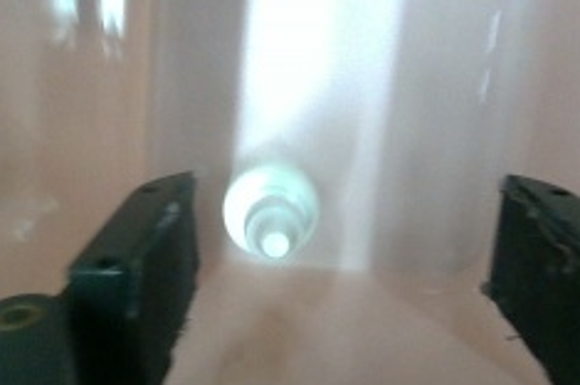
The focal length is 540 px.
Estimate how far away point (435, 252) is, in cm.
22.2
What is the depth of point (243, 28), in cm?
20.0
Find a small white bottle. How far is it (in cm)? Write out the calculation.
Location: (270, 198)
Edge pixels: (271, 164), (271, 257)
Size in pixels = 257 - 164 = 93 px
Actual size: about 3.6 cm
Depth = focal length * actual size / size in pixels = 540 * 3.6 / 93 = 20.9 cm
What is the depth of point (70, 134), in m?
0.207
